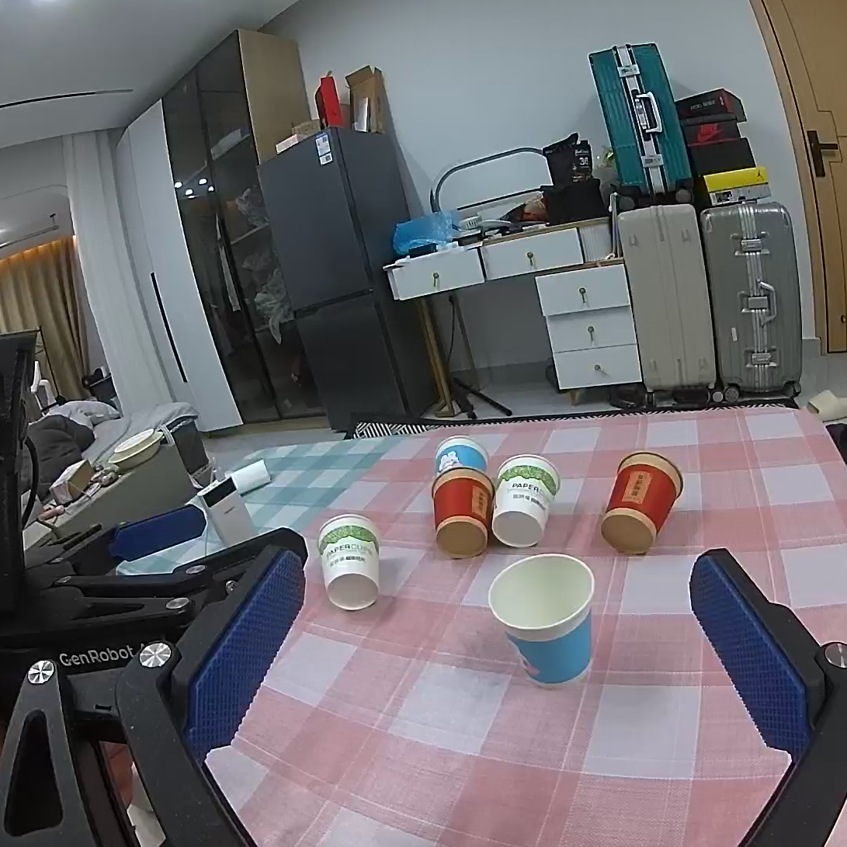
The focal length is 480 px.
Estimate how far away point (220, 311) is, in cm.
244.9
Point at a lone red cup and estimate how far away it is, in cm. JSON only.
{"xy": [639, 501], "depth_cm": 42.4}
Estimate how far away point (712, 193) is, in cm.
151.5
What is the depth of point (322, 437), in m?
2.28
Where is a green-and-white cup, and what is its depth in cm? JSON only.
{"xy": [350, 557], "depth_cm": 44.1}
